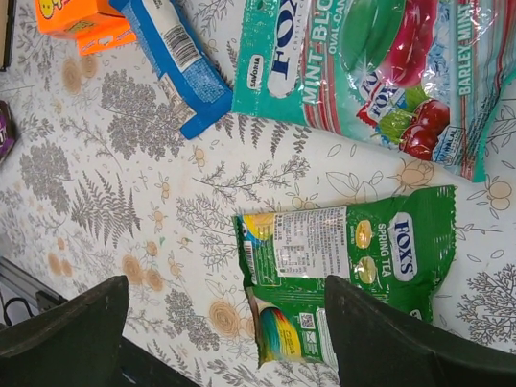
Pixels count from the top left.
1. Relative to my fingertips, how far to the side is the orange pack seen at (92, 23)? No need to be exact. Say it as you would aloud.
Left: thirteen centimetres
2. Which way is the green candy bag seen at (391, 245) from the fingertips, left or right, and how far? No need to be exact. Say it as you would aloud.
Right: ten centimetres
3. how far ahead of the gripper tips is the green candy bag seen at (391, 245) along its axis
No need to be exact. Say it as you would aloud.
Seven centimetres
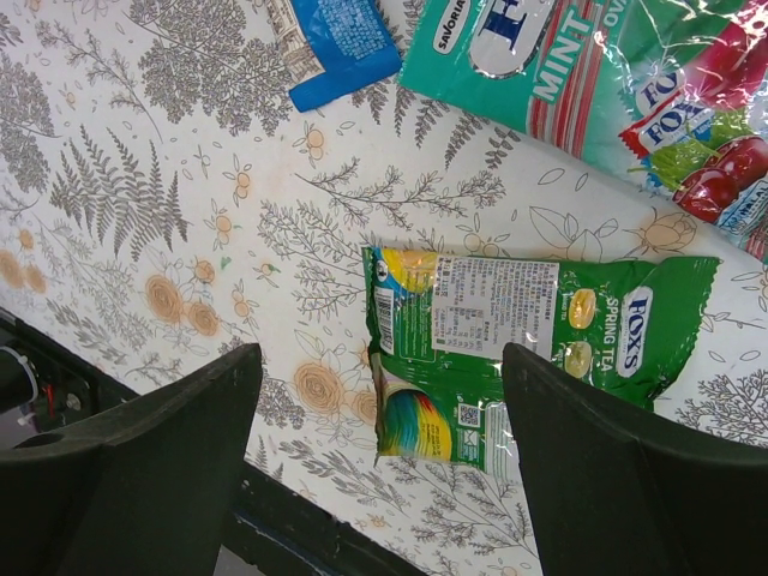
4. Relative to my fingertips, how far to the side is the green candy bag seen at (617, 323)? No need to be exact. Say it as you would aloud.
Right: ten centimetres
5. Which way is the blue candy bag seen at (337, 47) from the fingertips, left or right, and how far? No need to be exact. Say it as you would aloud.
Left: two centimetres
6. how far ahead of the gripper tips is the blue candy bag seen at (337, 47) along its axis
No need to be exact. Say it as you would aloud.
Fifteen centimetres
